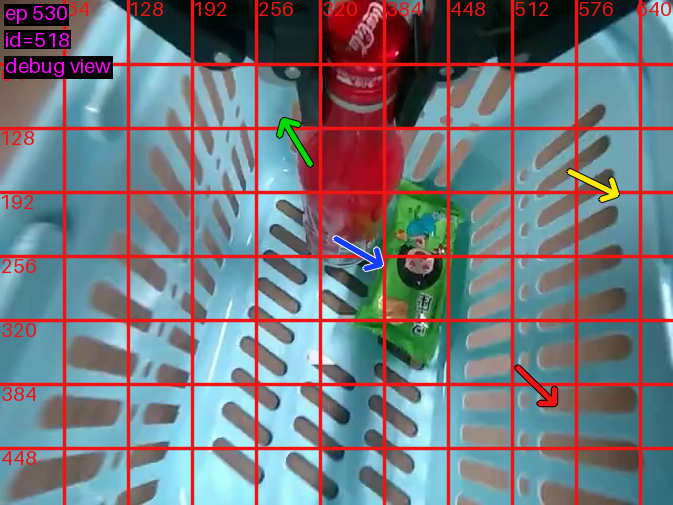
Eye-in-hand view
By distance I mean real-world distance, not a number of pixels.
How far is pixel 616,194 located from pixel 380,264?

145 millimetres

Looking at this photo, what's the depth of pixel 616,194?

176 millimetres

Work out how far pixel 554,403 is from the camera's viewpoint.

181 millimetres

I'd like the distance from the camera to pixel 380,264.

284 millimetres

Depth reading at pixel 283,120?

282 millimetres

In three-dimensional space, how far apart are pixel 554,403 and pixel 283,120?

231 millimetres

